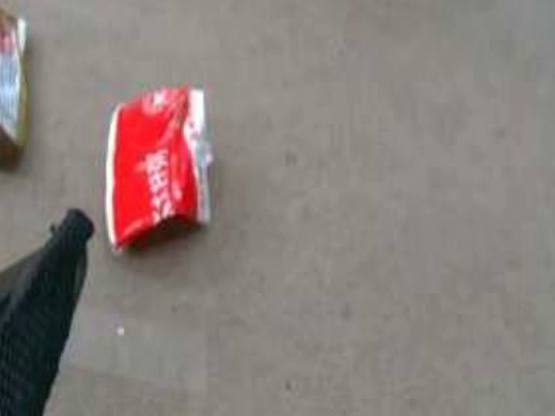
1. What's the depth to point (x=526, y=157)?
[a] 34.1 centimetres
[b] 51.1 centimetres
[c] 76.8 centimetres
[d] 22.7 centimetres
c
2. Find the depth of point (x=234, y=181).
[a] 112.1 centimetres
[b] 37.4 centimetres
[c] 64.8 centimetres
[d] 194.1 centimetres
c
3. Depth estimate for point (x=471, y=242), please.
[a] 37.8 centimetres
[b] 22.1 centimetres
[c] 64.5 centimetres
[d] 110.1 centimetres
c
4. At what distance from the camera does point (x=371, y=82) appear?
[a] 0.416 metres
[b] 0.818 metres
b
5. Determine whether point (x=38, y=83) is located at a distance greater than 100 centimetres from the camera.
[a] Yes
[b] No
b
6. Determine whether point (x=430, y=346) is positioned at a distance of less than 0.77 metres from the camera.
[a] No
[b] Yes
b
